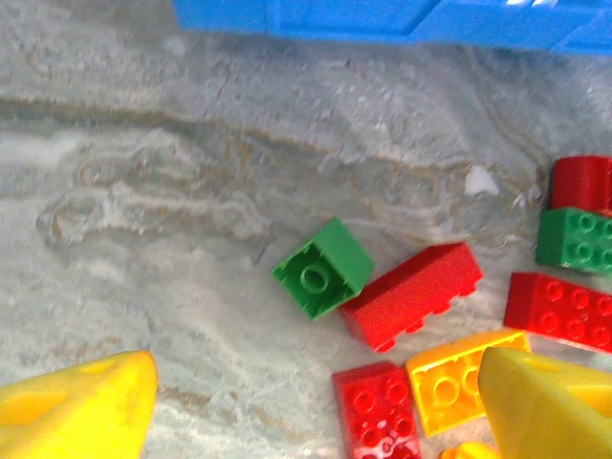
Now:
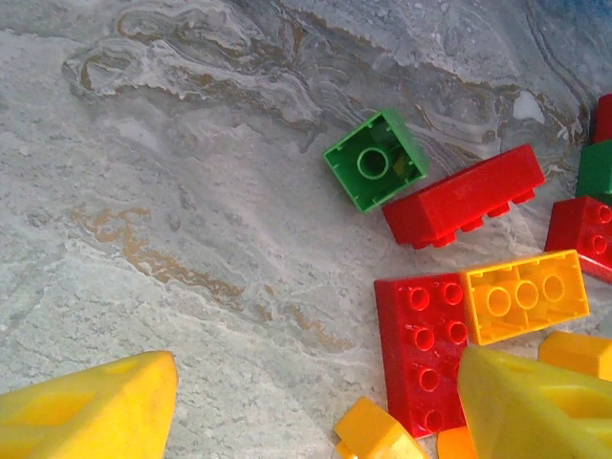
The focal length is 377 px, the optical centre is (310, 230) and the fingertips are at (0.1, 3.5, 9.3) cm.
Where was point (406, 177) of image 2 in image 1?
[345, 292]
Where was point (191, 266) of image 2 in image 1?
[162, 382]
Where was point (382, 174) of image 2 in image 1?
[322, 290]
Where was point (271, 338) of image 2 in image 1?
[238, 437]
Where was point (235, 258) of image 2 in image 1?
[201, 370]
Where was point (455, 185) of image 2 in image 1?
[393, 294]
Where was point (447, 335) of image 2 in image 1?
[394, 429]
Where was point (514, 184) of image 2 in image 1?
[453, 284]
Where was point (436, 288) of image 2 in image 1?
[383, 386]
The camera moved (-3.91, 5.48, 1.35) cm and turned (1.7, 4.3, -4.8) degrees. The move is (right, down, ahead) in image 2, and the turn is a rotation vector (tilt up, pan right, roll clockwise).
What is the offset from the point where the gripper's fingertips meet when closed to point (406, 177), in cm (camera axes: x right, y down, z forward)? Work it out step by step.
Match in image 1: (345, 292)
Lens distortion: small
Corrected for the turn = (345, 292) rotated by (-1.7, -4.3, 4.8) degrees = (311, 305)
Parallax in y = 305 - 177 = 128 px
Pixels from centre = 305 - 230 = 75 px
Depth = (focal length × move down - pixels from centre × move ahead) / parallax = (377 × 5.48 - 75 × 1.35) / 128 = (2065.96 - 101.25) / 128 = 1964.71 / 128 = 15.3 cm
Right of the camera = (x - centre x) × depth / focal length = (406 - 310) × 15.3 / 377 = 3.9 cm
Down from the camera = (y - centre y) × depth / focal length = (177 - 230) × 15.3 / 377 = -2.2 cm
Offset = (right, down, depth) - fingertips = (3.9, -2.2, 15.3) - (0.1, 3.5, 9.3) = (3.8, -5.7, 6.0) cm
If I closed now, would that point be between the fingertips? no
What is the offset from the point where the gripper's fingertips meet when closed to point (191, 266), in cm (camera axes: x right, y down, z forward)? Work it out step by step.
Match in image 1: (162, 382)
Lens distortion: small
Corrected for the turn = (162, 382) rotated by (-1.7, -4.3, 4.8) degrees = (113, 386)
Parallax in y = 386 - 266 = 120 px
Pixels from centre = 386 - 230 = 156 px
Depth = (focal length × move down - pixels from centre × move ahead) / parallax = (377 × 5.48 - 156 × 1.35) / 120 = (2065.96 - 210.6) / 120 = 1855.36 / 120 = 15.5 cm
Right of the camera = (x - centre x) × depth / focal length = (191 - 310) × 15.5 / 377 = -4.9 cm
Down from the camera = (y - centre y) × depth / focal length = (266 - 230) × 15.5 / 377 = 1.5 cm
Offset = (right, down, depth) - fingertips = (-4.9, 1.5, 15.5) - (0.1, 3.5, 9.3) = (-5.0, -2.0, 6.2) cm
If I closed now, would that point be between the fingertips? no
